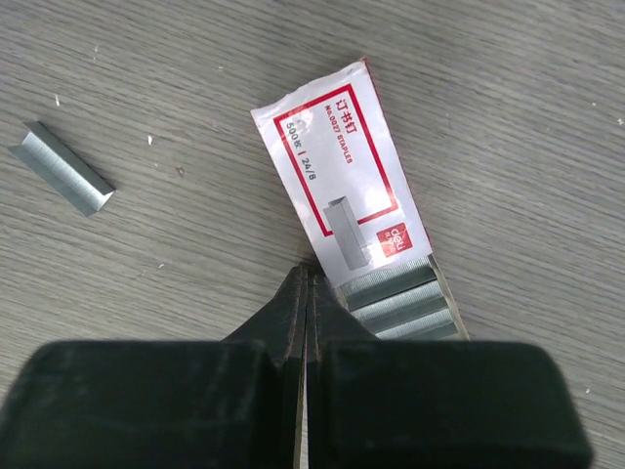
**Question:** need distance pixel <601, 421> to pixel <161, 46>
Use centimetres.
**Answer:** 23.1 cm

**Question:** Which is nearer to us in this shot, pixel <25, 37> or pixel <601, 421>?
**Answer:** Pixel <25, 37>

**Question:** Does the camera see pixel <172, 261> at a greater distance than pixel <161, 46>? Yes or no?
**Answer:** Yes

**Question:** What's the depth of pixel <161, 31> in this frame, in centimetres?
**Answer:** 12.4 cm

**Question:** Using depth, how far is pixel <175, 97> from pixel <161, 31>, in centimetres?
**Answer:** 2.0 cm

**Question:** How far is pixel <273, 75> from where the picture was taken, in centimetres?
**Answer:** 12.7 cm

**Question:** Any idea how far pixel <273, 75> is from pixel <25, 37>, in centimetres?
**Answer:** 8.5 cm

